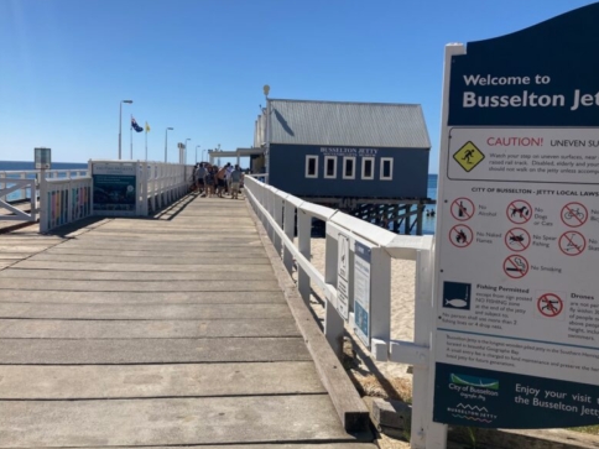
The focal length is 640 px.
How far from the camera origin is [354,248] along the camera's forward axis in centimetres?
382

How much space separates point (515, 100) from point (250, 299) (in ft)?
13.3

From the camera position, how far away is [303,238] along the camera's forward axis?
608cm

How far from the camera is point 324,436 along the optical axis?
3364 mm

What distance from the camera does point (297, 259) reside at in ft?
20.5

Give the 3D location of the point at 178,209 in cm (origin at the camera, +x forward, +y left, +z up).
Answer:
(1936, 365, 45)

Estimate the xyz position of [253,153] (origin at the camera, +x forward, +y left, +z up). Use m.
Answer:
(48.75, 3.53, 5.35)

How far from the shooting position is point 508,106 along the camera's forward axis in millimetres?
3081

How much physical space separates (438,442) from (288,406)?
36.8 inches

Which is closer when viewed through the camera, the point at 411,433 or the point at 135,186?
the point at 411,433

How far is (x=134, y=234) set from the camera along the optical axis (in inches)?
477

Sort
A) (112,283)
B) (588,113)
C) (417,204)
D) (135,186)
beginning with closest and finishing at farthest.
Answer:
(588,113), (112,283), (135,186), (417,204)

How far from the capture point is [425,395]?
3310 mm

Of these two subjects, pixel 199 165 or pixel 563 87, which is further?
pixel 199 165

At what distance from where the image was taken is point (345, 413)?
11.3 ft

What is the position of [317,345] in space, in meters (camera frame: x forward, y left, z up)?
(4.59, -0.13, -0.87)

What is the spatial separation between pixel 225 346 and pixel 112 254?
16.5 feet

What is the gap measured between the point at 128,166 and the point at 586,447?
14.5m

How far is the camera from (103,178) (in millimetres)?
16099

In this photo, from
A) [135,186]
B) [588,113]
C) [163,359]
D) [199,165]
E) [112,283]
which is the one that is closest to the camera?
[588,113]

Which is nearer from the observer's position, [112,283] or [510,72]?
[510,72]

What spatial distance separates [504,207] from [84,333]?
356 cm

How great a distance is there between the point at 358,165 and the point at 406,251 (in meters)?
35.0
